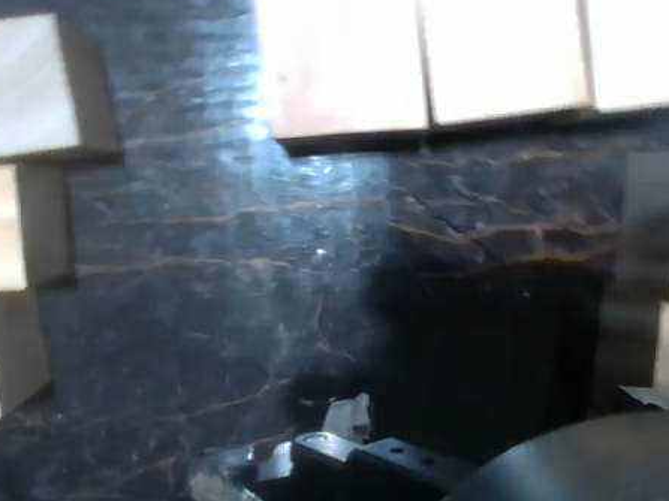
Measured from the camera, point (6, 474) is 0.32 metres away.
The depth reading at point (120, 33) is 0.30 metres.
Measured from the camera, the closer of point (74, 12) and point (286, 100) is point (286, 100).
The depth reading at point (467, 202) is 0.31 metres.
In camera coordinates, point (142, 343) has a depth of 0.32 metres.
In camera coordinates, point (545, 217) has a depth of 0.31 metres.
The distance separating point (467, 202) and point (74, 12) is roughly 0.19 metres.
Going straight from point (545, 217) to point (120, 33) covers 0.21 metres.
